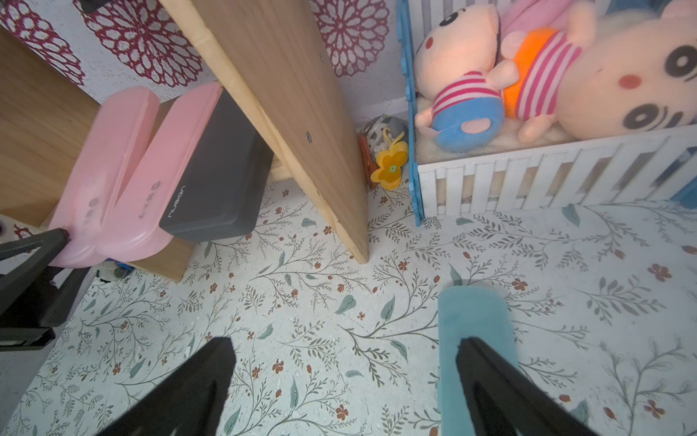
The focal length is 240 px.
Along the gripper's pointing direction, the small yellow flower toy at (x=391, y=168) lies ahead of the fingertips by 325 millimetres.
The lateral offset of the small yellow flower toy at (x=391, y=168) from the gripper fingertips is 71 millimetres to the right.
